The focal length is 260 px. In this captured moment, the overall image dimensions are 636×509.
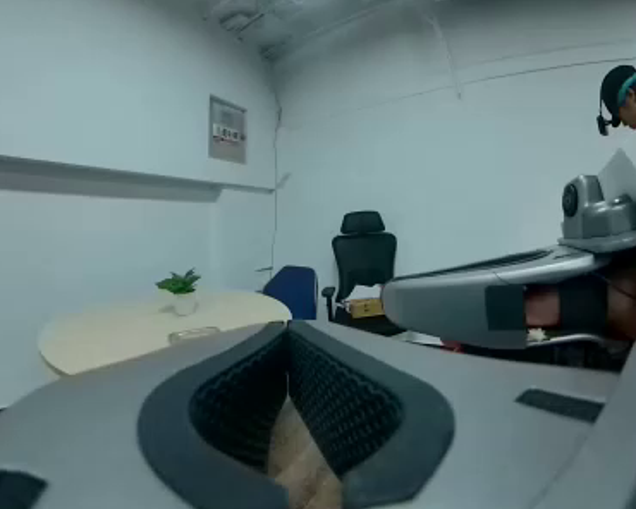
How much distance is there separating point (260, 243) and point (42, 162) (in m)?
1.851

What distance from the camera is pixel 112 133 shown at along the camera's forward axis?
3.705 feet

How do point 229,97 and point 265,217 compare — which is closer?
point 229,97

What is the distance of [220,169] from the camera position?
1.920 meters

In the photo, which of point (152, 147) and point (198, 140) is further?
point (198, 140)

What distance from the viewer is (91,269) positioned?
1227 millimetres

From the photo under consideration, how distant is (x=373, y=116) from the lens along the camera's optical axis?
2050 mm

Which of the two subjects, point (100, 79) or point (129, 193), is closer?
point (100, 79)

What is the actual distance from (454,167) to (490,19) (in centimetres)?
134.1

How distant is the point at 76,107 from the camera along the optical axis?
906mm

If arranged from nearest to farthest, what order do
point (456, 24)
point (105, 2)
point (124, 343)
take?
point (124, 343)
point (105, 2)
point (456, 24)

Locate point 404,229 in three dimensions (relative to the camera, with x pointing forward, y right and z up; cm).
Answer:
(209.4, 70.7, 18.7)

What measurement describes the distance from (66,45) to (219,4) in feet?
4.252

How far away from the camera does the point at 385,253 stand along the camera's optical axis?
6.799 ft

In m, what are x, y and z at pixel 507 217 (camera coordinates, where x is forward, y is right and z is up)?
(1.737, 1.409, 0.213)

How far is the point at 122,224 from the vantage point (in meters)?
1.384

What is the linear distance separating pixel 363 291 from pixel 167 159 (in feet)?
5.707

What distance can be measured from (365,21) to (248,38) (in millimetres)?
1218

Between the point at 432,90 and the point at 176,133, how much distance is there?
2.059m

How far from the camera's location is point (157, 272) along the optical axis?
162.8 cm

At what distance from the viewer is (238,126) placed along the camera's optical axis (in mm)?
2064

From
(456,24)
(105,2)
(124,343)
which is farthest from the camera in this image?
(456,24)

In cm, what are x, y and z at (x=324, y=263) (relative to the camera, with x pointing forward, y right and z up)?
(245.0, 5.8, -9.0)
